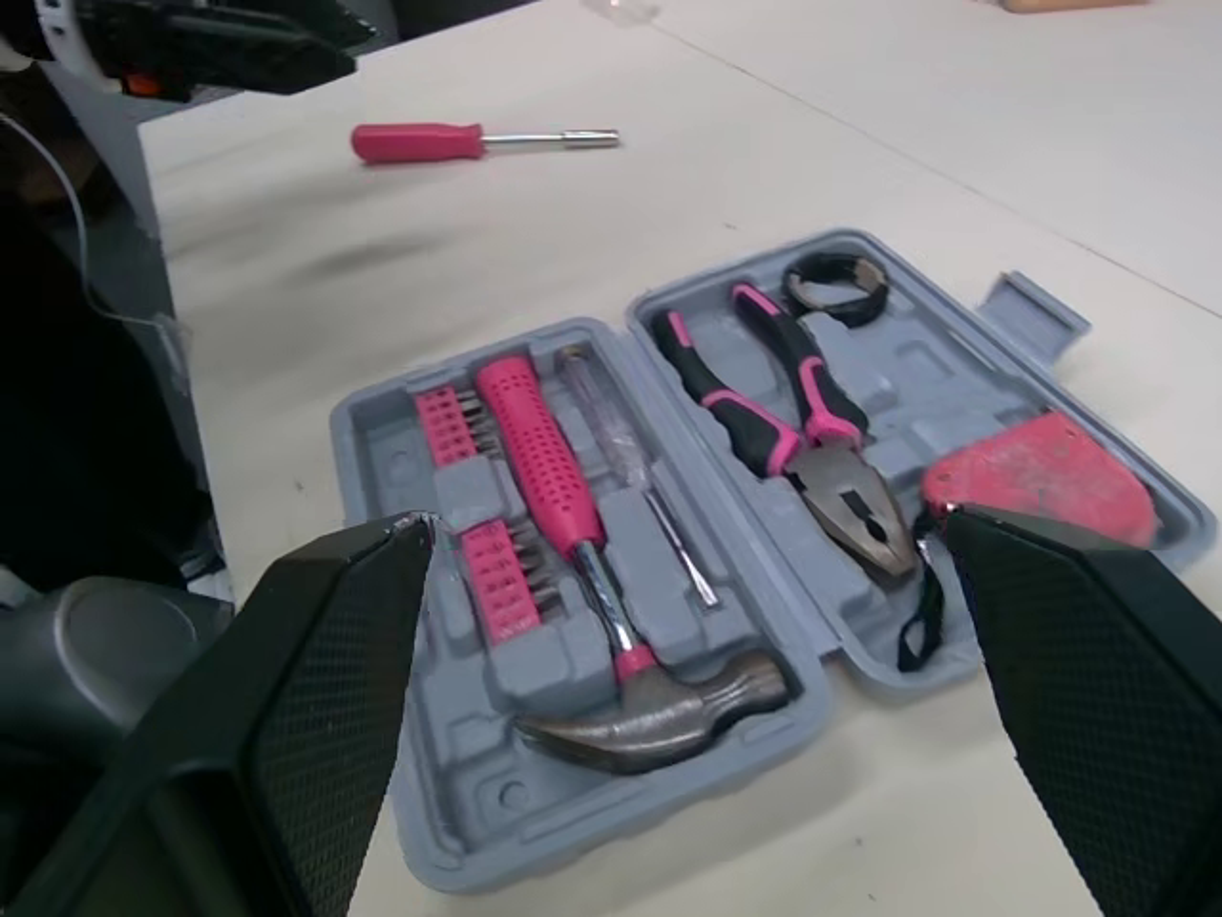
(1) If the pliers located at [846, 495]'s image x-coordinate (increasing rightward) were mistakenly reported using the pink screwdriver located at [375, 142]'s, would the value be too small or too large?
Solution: too small
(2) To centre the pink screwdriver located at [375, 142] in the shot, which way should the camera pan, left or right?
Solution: left
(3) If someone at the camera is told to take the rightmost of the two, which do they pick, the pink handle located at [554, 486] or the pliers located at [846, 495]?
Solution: the pliers
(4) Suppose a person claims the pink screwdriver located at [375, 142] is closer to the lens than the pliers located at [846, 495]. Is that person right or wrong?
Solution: wrong
